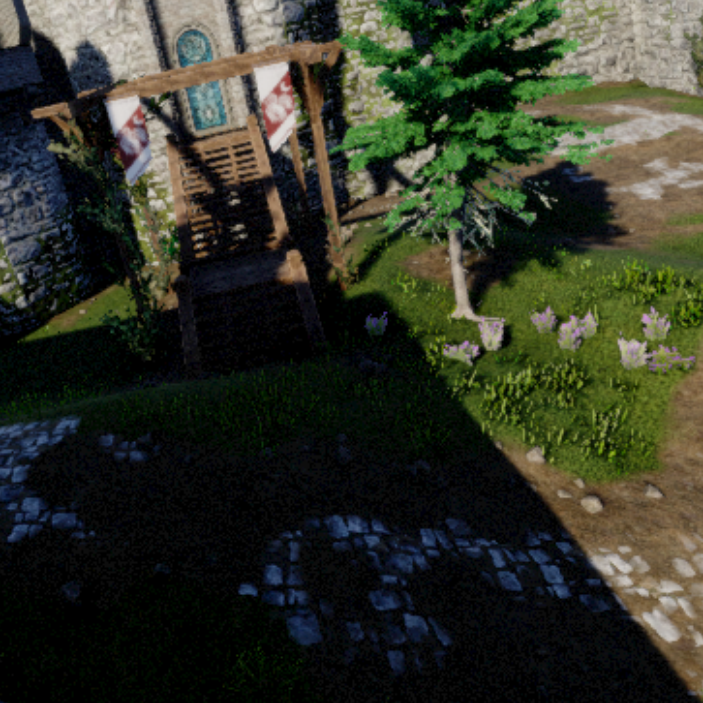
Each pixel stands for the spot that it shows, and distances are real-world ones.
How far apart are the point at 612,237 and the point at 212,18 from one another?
16.2 metres

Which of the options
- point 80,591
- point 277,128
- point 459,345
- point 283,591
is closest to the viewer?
point 80,591

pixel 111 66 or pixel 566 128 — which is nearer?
pixel 566 128

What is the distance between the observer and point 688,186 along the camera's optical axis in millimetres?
23599

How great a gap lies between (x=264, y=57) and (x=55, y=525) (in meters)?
11.8

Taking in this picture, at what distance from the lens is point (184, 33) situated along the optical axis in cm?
2219

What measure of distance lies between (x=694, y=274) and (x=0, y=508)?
15.9 metres

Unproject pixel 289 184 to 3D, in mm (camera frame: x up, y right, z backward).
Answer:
(7165, -2743, -25696)

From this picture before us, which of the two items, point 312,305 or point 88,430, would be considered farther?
point 312,305

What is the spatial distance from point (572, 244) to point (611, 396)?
756 cm

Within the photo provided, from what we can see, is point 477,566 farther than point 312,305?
No

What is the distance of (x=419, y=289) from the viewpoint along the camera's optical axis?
57.5 feet

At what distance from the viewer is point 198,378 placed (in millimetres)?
13976

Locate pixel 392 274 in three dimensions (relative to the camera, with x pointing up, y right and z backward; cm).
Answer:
(233, 104, -1824)

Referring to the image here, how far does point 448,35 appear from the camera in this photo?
13227 millimetres

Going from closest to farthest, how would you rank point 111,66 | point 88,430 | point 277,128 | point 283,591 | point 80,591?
point 80,591 → point 283,591 → point 88,430 → point 277,128 → point 111,66

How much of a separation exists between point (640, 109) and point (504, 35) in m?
22.6

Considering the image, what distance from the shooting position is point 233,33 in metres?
22.0

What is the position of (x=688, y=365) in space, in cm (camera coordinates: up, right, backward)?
(-15, 638, -1339)

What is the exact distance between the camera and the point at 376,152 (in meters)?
13.5

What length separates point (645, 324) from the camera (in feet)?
48.8

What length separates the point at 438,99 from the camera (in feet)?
43.3

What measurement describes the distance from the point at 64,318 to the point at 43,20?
1297 cm
